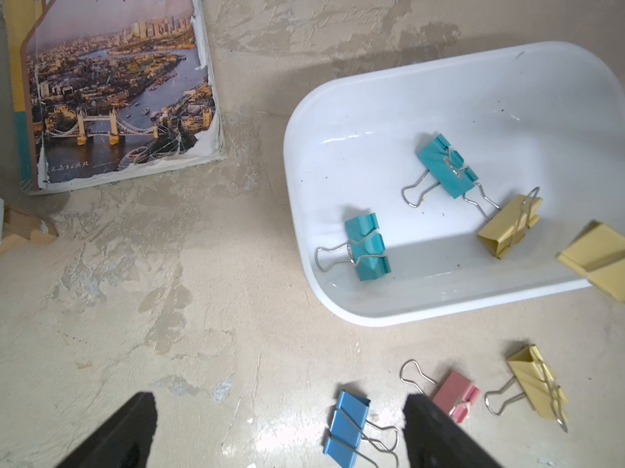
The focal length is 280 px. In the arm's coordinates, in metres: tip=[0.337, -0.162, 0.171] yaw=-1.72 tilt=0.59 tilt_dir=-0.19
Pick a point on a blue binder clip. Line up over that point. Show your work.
Blue binder clip: at (350, 414)
Spot straight below the gripper: (277, 331)
Gap right in the image ~ 0.060 m
Gap up in the image ~ -0.061 m
Image right, in the arm's axes = (cos(yaw), sin(yaw)) = (cos(-1.72), sin(-1.72)) = (-0.149, -0.989)
Image up, in the arm's axes = (-sin(yaw), cos(yaw)) = (0.989, -0.149)
Move = gap right * image right + gap up * image up = 0.060 * (-0.149, -0.989) + (-0.061) * (0.989, -0.149) = (-0.069, -0.050) m
Target = tip + move = (0.337, -0.162) + (-0.069, -0.050) = (0.268, -0.212) m
Distance to move = sqrt((-0.069)**2 + (-0.050)**2) = 0.085 m
Already lined up (within 0.02 m)? 0.085 >= 0.02, so no
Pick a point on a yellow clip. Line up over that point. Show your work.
Yellow clip: at (502, 233)
Spot straight below the gripper: (277, 331)
Gap right in the image ~ 0.186 m
Gap up in the image ~ 0.076 m
Image right, in the arm's axes = (cos(yaw), sin(yaw)) = (cos(-1.72), sin(-1.72)) = (-0.149, -0.989)
Image up, in the arm's axes = (-sin(yaw), cos(yaw)) = (0.989, -0.149)
Move = gap right * image right + gap up * image up = 0.186 * (-0.149, -0.989) + 0.076 * (0.989, -0.149) = (0.047, -0.195) m
Target = tip + move = (0.337, -0.162) + (0.047, -0.195) = (0.384, -0.357) m
Distance to move = sqrt(0.047**2 + (-0.195)**2) = 0.201 m
Already lined up (within 0.02 m)? 0.201 >= 0.02, so no
